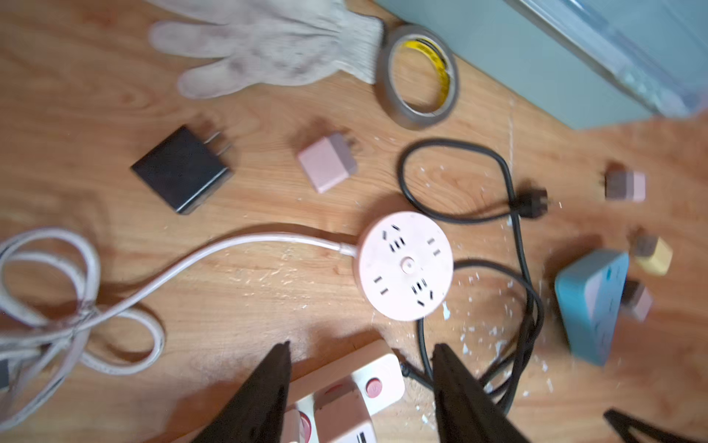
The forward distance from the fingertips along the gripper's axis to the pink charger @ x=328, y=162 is sixteen centimetres.
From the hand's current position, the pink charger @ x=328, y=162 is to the left.
